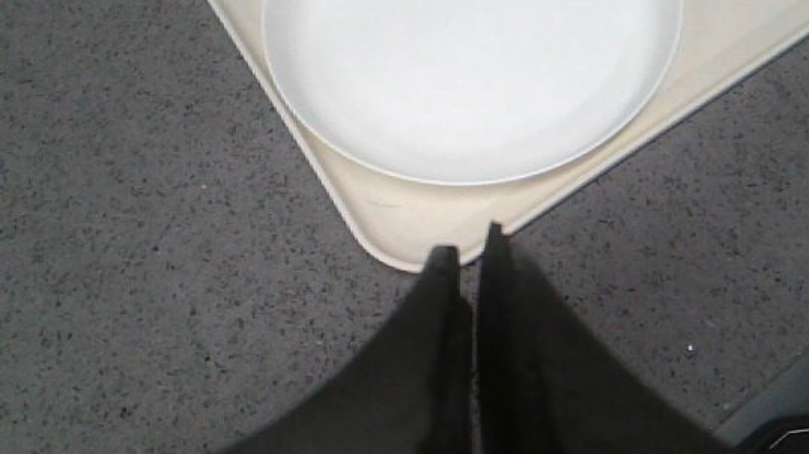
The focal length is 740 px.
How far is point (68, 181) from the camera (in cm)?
31.6
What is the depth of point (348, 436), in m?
0.066
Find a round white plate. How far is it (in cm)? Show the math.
Pixel: (472, 8)
Opposite edges: (263, 15), (680, 15)
Span in the image = 680 - 263 = 417 px
True span ≈ 18.0 cm
Depth = focal length · true span / span in the image = 740 · 18.0 / 417 = 31.9 cm
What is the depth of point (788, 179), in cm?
29.1
